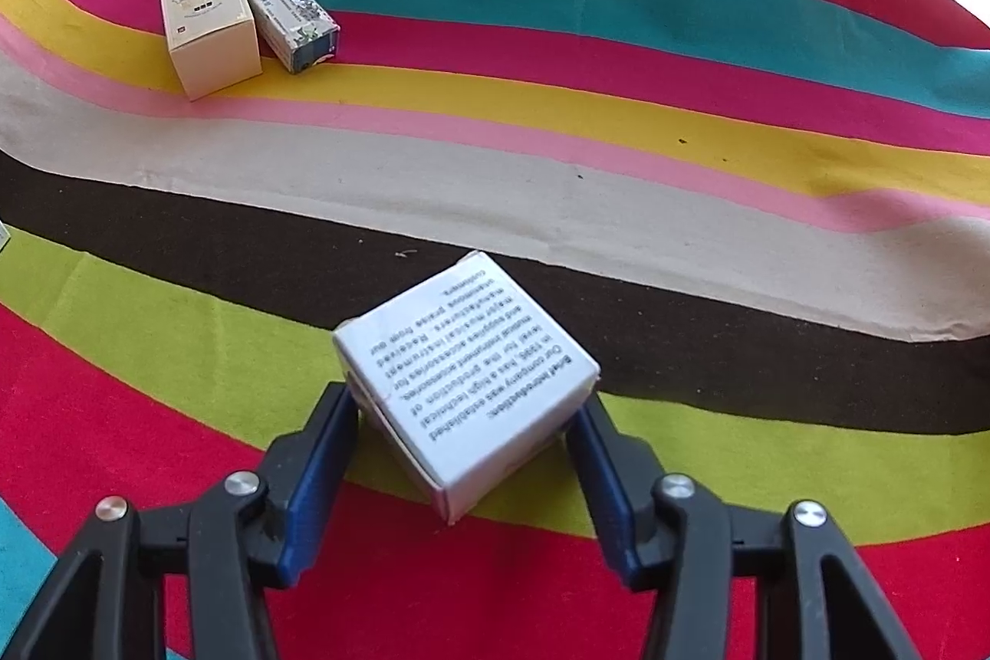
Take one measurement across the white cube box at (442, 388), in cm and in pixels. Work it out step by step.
Physical size ≈ 4.4 cm
Edge pixels: (382, 434), (546, 312)
Size in the image = sqrt((546 - 382)^2 + (434 - 312)^2) = 204 px
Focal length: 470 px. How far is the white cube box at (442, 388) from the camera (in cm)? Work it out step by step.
Depth = focal length * physical size / size in the image = 470 * 4.4 / 204 = 10.1 cm
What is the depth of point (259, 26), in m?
0.234
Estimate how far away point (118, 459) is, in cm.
11.1
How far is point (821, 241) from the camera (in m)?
0.175
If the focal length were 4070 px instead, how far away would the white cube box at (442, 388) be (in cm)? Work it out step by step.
Depth = focal length * physical size / size in the image = 4070 * 4.4 / 204 = 87.8 cm
